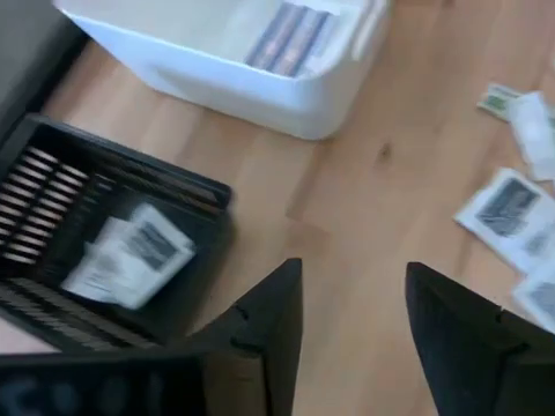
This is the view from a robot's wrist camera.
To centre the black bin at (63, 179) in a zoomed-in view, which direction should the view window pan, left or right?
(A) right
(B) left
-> (B)
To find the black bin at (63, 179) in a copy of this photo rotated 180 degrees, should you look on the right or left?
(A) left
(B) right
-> (B)
